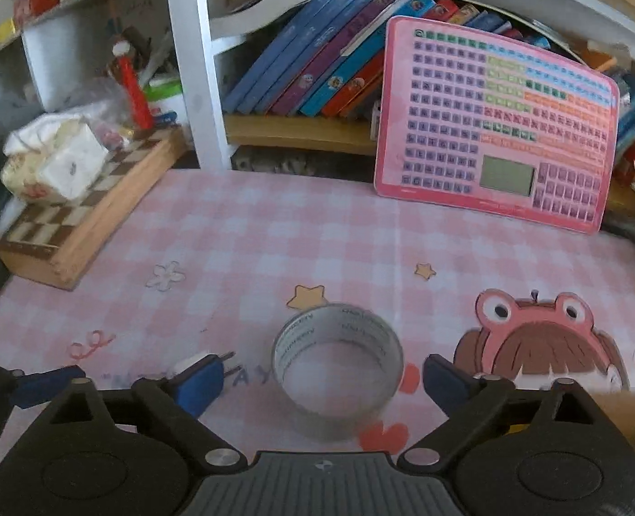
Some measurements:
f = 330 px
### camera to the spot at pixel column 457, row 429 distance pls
roughly 6.4 centimeters

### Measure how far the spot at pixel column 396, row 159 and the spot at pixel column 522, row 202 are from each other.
roughly 16.3 centimeters

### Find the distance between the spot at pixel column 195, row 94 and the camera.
roughly 36.3 centimeters

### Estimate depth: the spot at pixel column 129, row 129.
roughly 41.2 centimeters

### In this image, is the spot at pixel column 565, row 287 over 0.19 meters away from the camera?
yes

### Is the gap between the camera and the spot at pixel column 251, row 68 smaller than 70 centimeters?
yes

